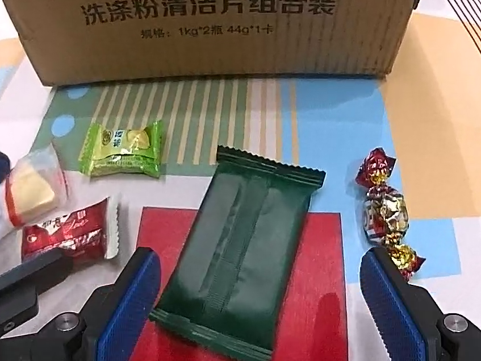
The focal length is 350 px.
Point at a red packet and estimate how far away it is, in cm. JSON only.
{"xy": [67, 233], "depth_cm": 13.8}
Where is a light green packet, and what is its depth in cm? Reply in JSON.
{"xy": [125, 148], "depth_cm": 17.0}
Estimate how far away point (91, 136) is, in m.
0.178
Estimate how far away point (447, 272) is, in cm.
14.7
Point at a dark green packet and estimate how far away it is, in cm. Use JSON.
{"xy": [245, 248], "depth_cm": 14.6}
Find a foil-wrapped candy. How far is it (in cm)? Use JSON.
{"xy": [387, 211], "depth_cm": 14.5}
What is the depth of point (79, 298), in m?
0.139
